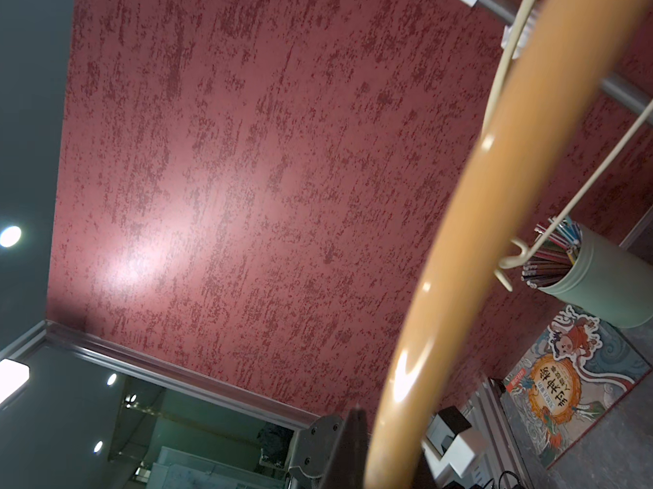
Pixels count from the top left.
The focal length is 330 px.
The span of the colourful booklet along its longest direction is 9.1 in.
